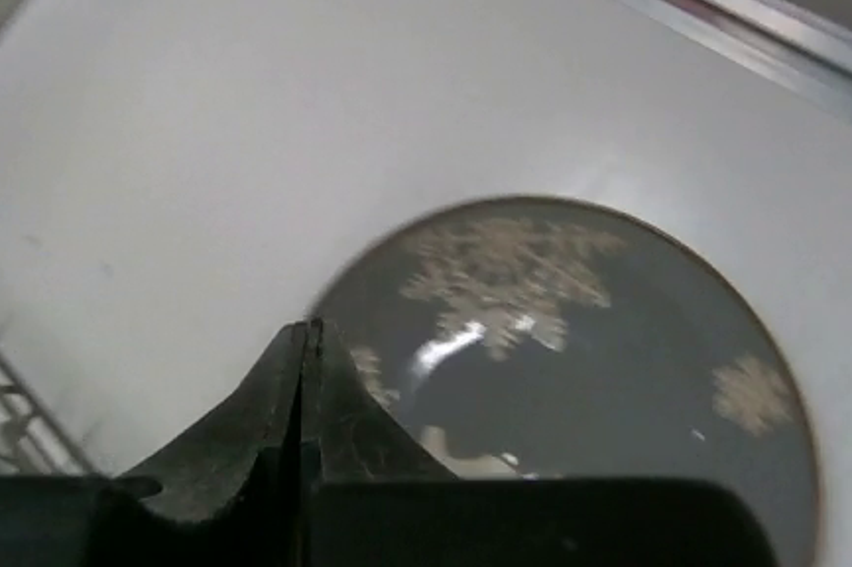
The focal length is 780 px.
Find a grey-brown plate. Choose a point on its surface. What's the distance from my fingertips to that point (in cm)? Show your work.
Where the fingertips would meet: pixel (311, 342), depth ≈ 14.9 cm
Grey-brown plate: pixel (542, 335), depth ≈ 32.2 cm
Forward = object depth - fingertip depth = 32.2 - 14.9 = 17.3 cm
Right of the fingertips ≈ 8.9 cm
Down from the fingertips ≈ 2.0 cm
Straight-line distance = sqrt(forward^2 + right^2 + down^2) = sqrt(17.3^2 + 8.9^2 + 2.0^2) = 19.6 cm
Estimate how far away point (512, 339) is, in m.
0.327
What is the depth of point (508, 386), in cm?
32.1
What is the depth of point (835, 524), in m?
0.264
